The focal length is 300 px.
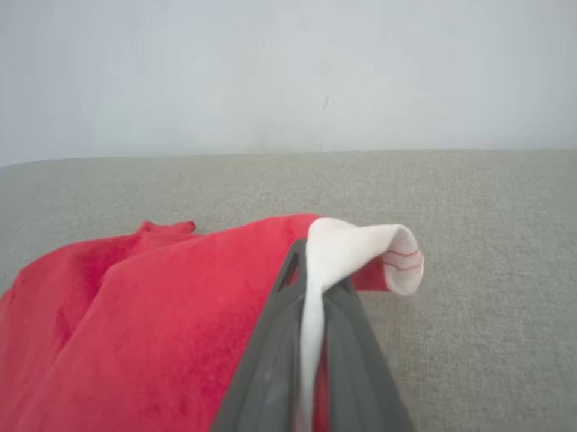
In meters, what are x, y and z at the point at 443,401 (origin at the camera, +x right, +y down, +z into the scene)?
(0.068, 0.082, 0.116)

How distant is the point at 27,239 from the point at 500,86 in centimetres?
54.2

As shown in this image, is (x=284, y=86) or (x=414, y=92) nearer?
(x=414, y=92)

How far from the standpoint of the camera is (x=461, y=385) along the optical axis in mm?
118

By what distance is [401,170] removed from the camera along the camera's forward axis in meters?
0.265

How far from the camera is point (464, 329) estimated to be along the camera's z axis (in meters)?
0.136

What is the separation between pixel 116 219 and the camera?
277mm

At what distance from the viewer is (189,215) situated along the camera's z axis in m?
0.261

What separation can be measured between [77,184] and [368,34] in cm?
38.7

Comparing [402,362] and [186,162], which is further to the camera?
[186,162]

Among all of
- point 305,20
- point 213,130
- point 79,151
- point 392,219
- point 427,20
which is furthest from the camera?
point 79,151

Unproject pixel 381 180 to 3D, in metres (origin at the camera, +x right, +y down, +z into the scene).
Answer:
(0.083, -0.032, 0.255)

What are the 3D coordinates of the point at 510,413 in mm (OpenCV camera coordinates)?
(94, 84, 106)

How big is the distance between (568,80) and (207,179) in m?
0.441

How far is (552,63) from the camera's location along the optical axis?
0.320 meters

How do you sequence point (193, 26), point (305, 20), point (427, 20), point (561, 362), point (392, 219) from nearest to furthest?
point (561, 362) → point (392, 219) → point (427, 20) → point (305, 20) → point (193, 26)

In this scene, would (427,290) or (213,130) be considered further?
(213,130)

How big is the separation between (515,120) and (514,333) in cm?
36.1

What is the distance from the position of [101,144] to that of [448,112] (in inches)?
24.67

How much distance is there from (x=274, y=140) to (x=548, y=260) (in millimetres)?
419

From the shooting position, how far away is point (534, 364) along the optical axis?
11.6cm

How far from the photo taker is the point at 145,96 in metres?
0.529

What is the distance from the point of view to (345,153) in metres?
0.324
